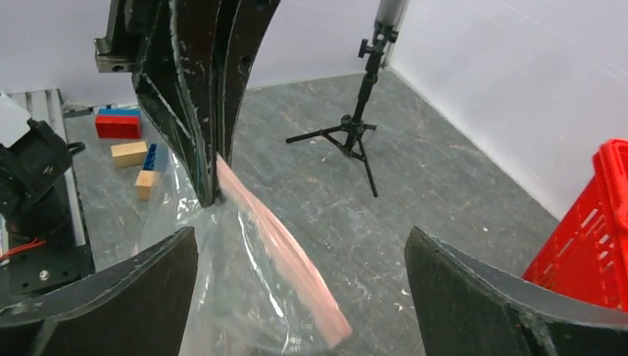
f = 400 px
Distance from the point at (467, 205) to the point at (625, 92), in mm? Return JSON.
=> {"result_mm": 277}
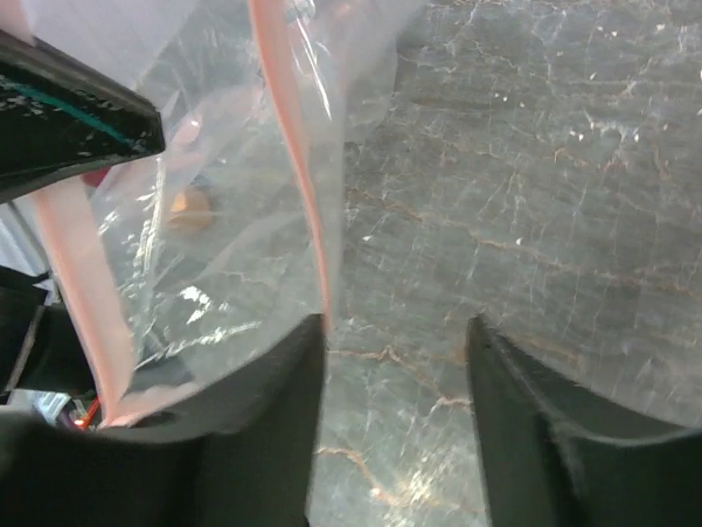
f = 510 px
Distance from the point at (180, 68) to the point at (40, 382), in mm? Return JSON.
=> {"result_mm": 324}
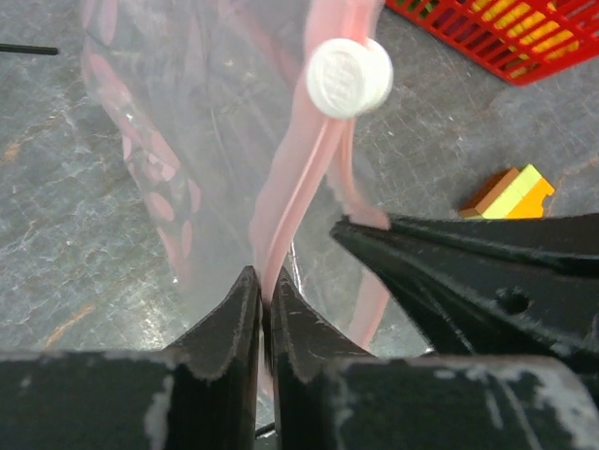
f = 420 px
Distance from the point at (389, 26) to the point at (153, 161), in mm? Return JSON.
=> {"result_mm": 295}
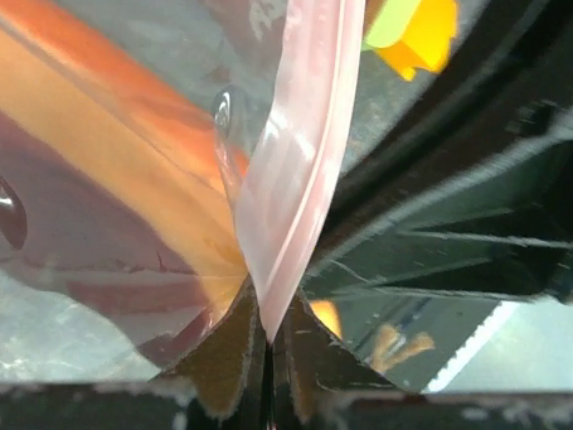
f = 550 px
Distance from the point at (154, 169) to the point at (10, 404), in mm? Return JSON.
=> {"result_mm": 244}
